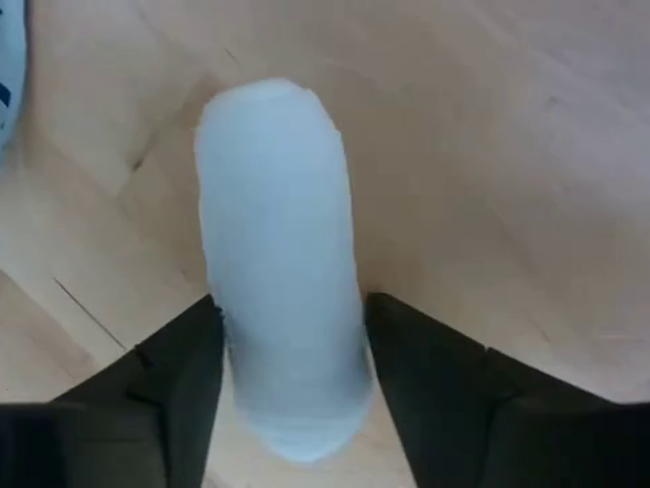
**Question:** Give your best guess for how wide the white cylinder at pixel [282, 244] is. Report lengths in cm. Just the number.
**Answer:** 3.4

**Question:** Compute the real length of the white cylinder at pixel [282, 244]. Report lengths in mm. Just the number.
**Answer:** 89

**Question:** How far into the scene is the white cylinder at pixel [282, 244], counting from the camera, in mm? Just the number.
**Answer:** 92

